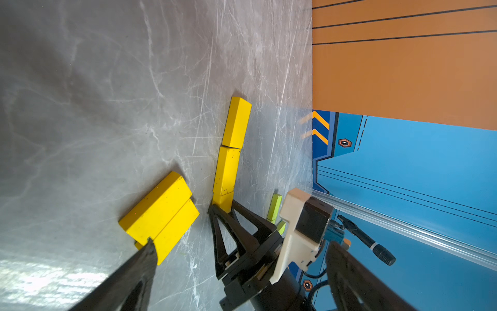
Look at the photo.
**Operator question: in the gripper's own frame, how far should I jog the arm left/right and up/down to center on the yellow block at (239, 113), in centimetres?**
0.5 centimetres to the left and 2.9 centimetres up

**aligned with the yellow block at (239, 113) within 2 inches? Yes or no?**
yes

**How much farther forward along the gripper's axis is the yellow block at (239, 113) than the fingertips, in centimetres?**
15.8 centimetres

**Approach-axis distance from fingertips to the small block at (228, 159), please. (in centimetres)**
13.6 centimetres

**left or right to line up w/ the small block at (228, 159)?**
left

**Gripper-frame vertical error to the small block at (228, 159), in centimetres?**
2.1 centimetres down

